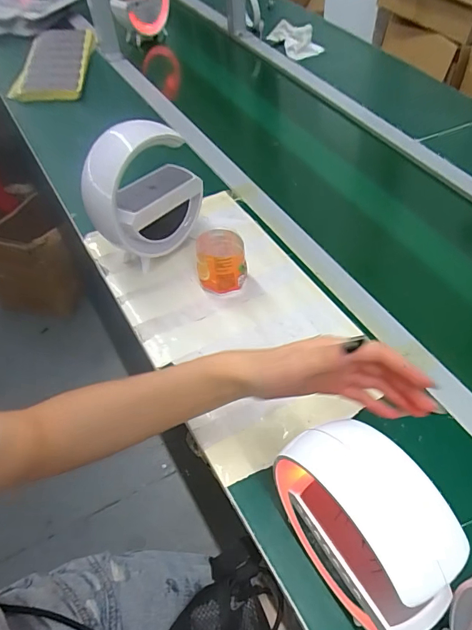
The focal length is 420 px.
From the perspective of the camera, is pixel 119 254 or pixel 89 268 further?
pixel 89 268

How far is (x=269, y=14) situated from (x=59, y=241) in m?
0.901

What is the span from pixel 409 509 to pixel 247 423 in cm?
23.6

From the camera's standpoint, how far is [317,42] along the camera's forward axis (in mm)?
1122

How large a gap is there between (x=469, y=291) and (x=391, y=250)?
0.164m

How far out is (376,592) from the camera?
24.6 centimetres

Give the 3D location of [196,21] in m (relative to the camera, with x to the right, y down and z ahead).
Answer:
(-0.091, -0.788, 1.322)

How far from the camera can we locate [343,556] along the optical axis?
0.872 ft

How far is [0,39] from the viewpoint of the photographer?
1.244 metres

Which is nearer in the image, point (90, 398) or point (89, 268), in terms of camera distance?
point (90, 398)

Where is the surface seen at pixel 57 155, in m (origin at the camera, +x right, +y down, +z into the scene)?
(-0.363, -0.320, 1.005)

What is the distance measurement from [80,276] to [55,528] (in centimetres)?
78.8

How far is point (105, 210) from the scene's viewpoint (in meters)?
0.559

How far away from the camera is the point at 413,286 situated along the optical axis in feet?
2.434

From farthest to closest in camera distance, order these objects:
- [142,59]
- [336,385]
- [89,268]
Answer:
1. [89,268]
2. [142,59]
3. [336,385]

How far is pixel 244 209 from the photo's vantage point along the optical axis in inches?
27.44

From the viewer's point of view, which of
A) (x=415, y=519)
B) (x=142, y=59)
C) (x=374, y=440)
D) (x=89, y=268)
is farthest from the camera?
(x=89, y=268)

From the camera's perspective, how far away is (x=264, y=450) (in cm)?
42.1

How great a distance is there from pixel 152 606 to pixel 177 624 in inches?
1.38

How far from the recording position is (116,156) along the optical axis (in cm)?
54.9

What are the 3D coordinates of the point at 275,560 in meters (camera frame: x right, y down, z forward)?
(0.035, 0.218, 0.344)

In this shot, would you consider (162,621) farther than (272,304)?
No

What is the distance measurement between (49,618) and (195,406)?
25.2cm
